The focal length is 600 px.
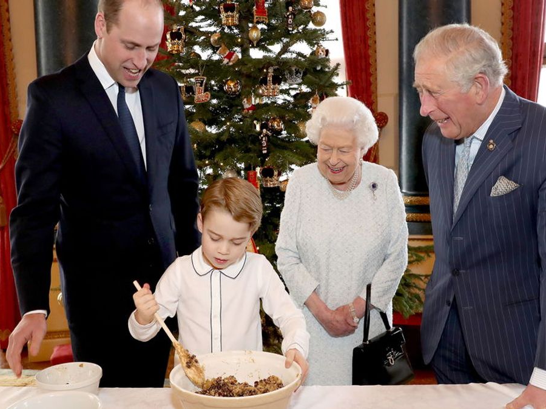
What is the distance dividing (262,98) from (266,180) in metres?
0.54

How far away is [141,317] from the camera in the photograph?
5.24 feet

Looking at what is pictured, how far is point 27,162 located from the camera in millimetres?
1766

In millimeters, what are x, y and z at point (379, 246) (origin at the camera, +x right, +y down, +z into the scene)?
(413, 162, 2315)

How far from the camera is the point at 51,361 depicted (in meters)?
4.24

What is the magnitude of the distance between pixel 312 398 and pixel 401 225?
0.98 metres

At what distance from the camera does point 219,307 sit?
176 cm

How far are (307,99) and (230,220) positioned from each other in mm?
2103

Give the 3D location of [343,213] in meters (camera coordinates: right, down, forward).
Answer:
(0.27, 0.04, 2.32)

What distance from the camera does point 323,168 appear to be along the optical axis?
89.9 inches

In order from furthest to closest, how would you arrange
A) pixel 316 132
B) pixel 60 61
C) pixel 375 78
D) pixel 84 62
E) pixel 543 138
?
pixel 375 78
pixel 60 61
pixel 316 132
pixel 84 62
pixel 543 138

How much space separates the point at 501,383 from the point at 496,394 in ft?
0.59

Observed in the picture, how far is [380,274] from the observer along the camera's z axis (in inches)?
90.6

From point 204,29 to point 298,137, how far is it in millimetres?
870

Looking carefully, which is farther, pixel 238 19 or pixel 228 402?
pixel 238 19

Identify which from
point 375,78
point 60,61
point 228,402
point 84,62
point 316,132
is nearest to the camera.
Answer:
point 228,402

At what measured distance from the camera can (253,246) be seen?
244 cm

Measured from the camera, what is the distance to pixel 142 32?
68.7 inches

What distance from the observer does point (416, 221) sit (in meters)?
5.36

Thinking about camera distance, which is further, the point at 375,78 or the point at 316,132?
the point at 375,78

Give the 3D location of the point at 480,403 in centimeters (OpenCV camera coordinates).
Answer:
(52, 50, 150)

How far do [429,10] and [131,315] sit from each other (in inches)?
168

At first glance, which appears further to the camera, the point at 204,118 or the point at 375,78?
the point at 375,78
